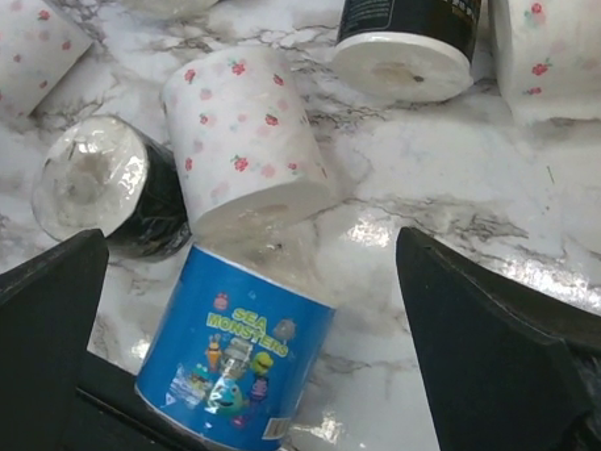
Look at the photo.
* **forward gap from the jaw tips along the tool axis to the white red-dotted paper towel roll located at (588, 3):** 0.186 meters
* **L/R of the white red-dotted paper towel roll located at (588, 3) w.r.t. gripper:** right
